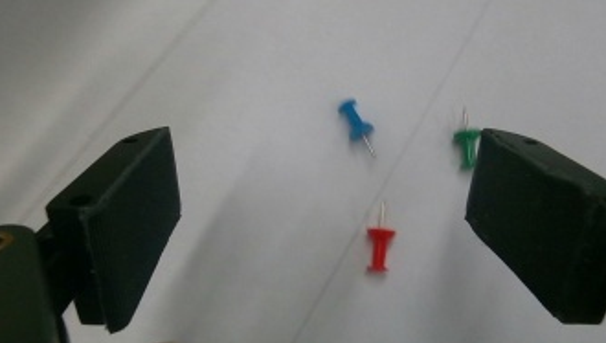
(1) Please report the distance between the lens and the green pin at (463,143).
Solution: The estimated depth of the green pin at (463,143) from the camera is 14.1 centimeters.
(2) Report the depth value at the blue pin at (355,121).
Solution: The image puts the blue pin at (355,121) at a depth of 14.1 centimeters.
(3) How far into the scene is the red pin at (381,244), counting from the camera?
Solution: Looking through the camera, the red pin at (381,244) is about 13.0 centimeters away.
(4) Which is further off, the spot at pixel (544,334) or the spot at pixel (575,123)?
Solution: Depth comparison of the spot at pixel (544,334) and the spot at pixel (575,123): the farther is the spot at pixel (575,123).
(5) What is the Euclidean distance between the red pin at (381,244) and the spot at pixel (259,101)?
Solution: The red pin at (381,244) and the spot at pixel (259,101) are 6.5 centimeters apart.
